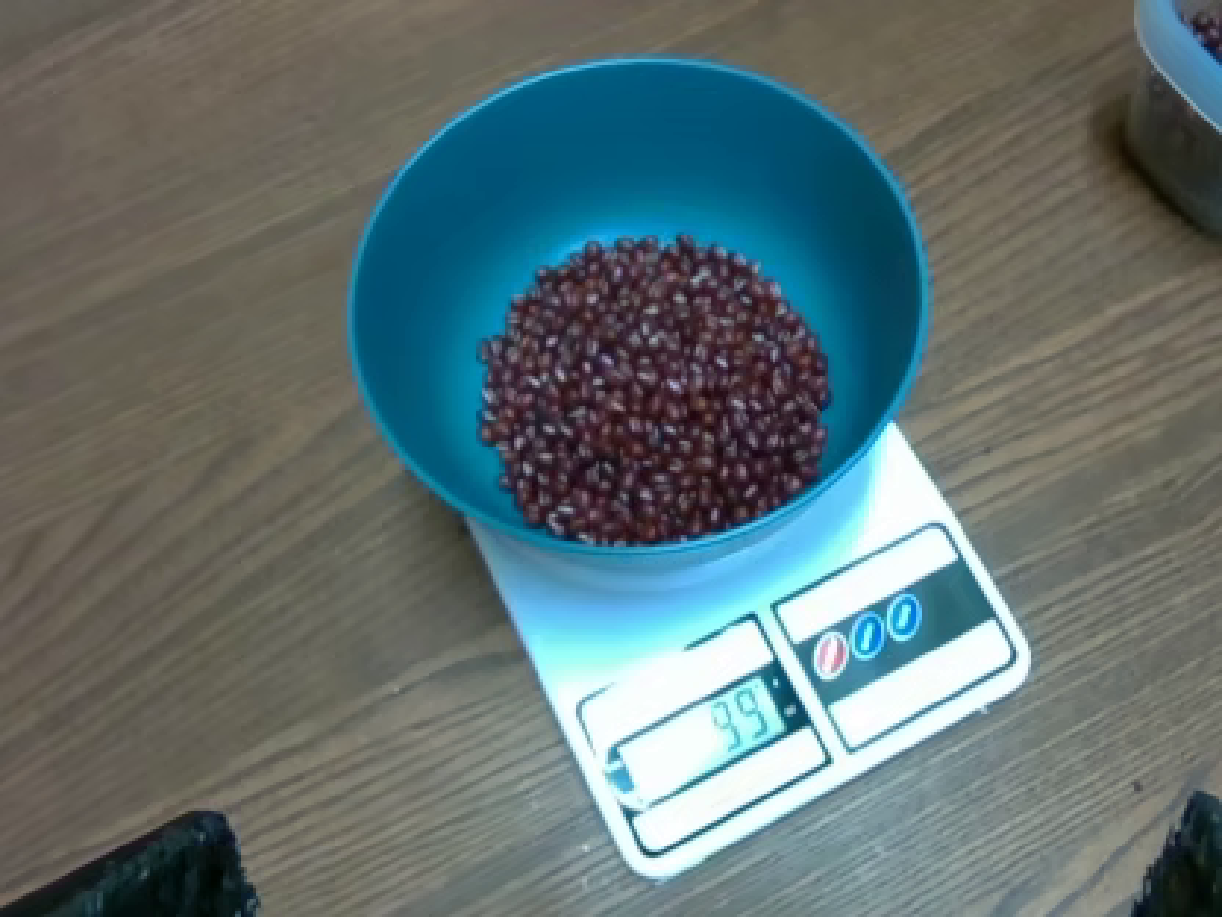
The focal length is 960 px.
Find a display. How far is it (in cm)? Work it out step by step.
Location: (732, 721)
Endpoints: (632, 775), (775, 701)
Size in pixels = sqrt((775 - 632)^2 + (775 - 701)^2) = 161 px
Physical size: about 5.3 cm
Depth = focal length * physical size / size in pixels = 960 * 5.3 / 161 = 31.6 cm
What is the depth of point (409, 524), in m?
0.362
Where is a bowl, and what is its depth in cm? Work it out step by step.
Location: (656, 145)
Endpoints: (468, 109), (807, 504)
Size in pixels = sqrt((807 - 468)^2 + (504 - 109)^2) = 521 px
Physical size: about 16.4 cm
Depth = focal length * physical size / size in pixels = 960 * 16.4 / 521 = 30.2 cm
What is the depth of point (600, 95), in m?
0.311
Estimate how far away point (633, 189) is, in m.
0.344
